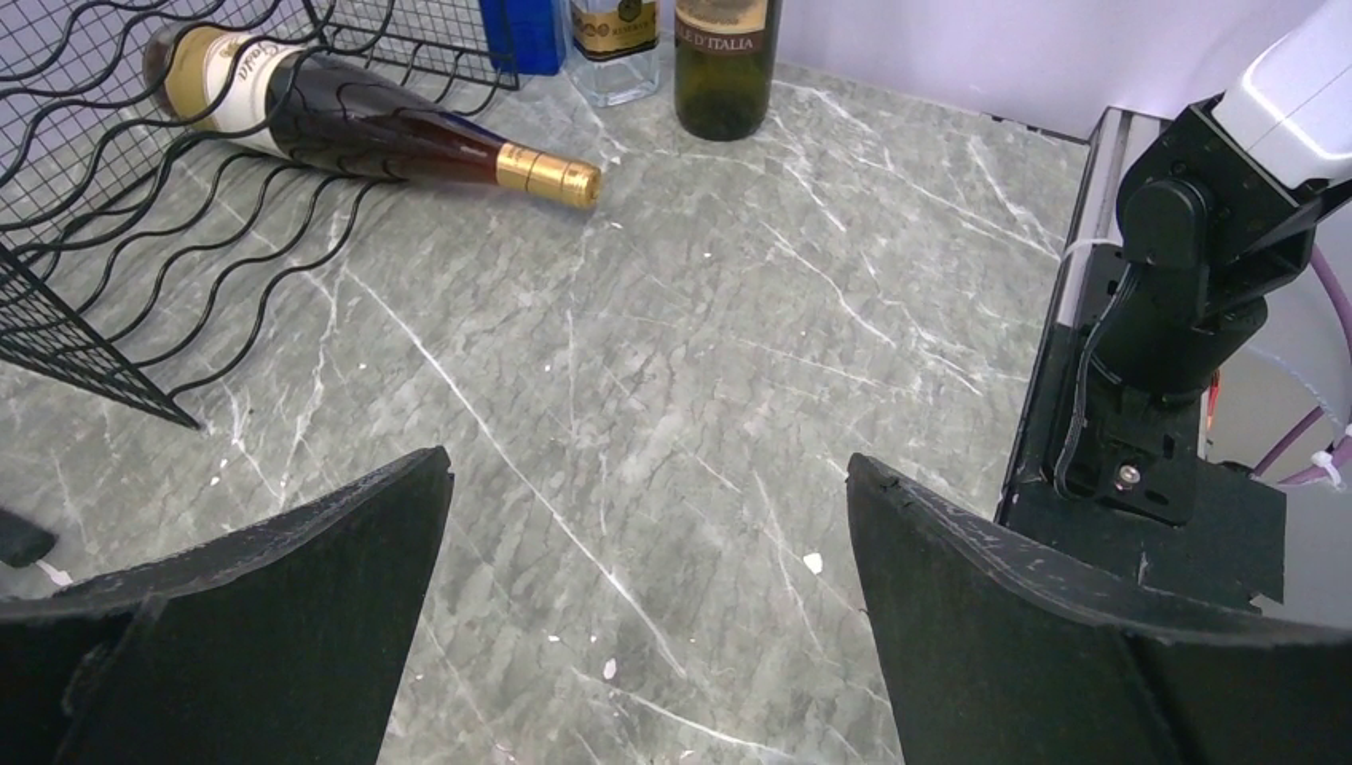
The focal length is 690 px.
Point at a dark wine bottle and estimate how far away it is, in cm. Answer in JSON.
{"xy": [354, 126], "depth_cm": 44.8}
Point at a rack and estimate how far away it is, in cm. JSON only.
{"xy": [142, 235], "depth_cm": 43.9}
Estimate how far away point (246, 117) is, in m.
0.45
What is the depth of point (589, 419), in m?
0.38
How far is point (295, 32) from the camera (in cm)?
62.6
